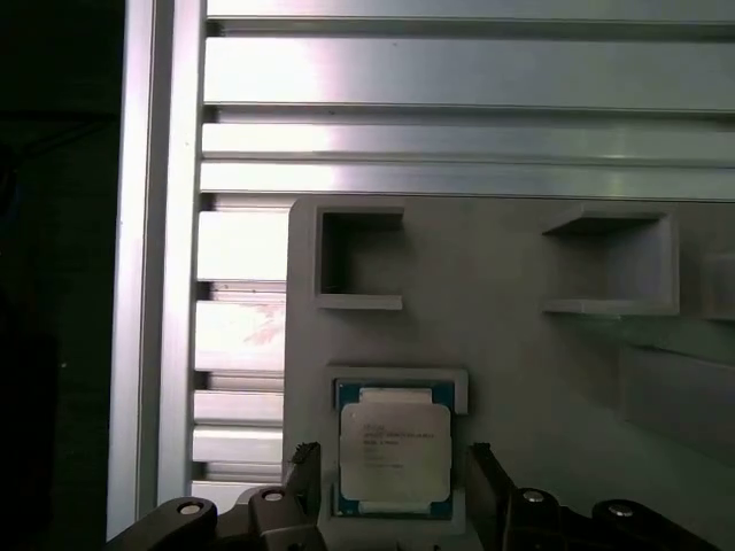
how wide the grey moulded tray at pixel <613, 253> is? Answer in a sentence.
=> The grey moulded tray at pixel <613, 253> is approximately 4.9 centimeters in width.
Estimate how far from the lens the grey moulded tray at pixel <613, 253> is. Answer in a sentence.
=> In camera coordinates, the grey moulded tray at pixel <613, 253> has a depth of 18.2 centimeters.
